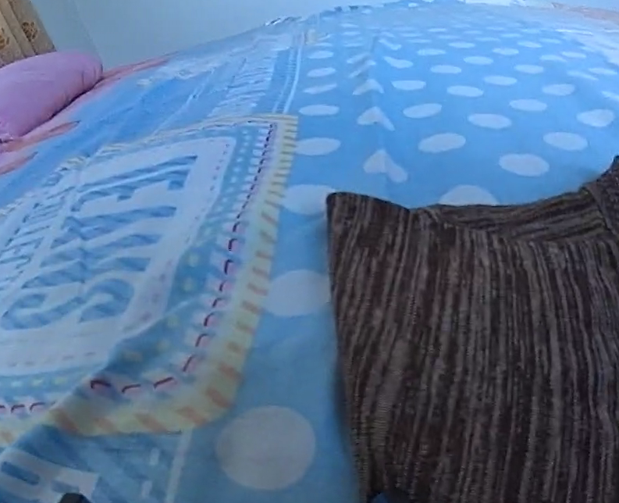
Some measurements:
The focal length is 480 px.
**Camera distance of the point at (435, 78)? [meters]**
~0.424 meters

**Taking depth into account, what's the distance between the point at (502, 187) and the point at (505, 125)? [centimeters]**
~9.9 centimeters

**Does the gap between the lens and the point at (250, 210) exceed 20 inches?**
nope

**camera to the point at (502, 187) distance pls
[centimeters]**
~24.4 centimeters

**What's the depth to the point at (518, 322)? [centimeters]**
~15.2 centimeters

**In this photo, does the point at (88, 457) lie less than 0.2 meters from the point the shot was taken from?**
yep

